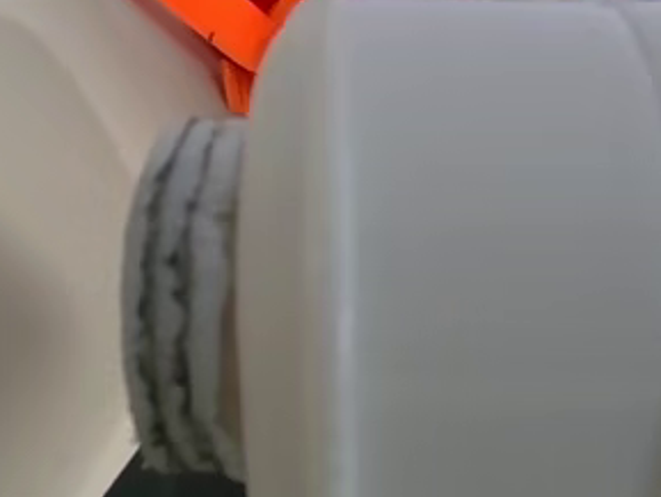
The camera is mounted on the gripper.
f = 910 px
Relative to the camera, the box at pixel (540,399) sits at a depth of 5 cm.
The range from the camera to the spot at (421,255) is 5 cm.
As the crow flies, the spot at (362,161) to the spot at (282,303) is 1 cm.
